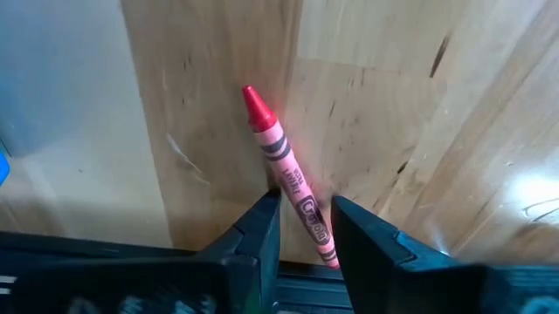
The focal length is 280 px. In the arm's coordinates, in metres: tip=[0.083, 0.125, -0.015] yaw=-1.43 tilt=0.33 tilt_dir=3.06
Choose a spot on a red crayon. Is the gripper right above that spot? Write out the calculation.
Red crayon: at (284, 166)
Where the gripper would land: (312, 205)
Error right in the picture ≈ -0.010 m
Error up in the picture ≈ 0.023 m
Picture right, in the arm's axes = (cos(yaw), sin(yaw)) = (cos(-1.43), sin(-1.43)) = (0.140, -0.990)
Picture up, in the arm's axes = (-sin(yaw), cos(yaw)) = (0.990, 0.140)
Move = error right × picture right + error up × picture up = -0.010 × (0.140, -0.990) + 0.023 × (0.990, 0.140) = (0.021, 0.013) m
New position = tip + move = (0.083, 0.125) + (0.021, 0.013) = (0.104, 0.138) m
Length of the move = √(0.021² + 0.013²) = 0.025 m
Lined up (within 0.02 m)? 0.025 ≥ 0.02, so no
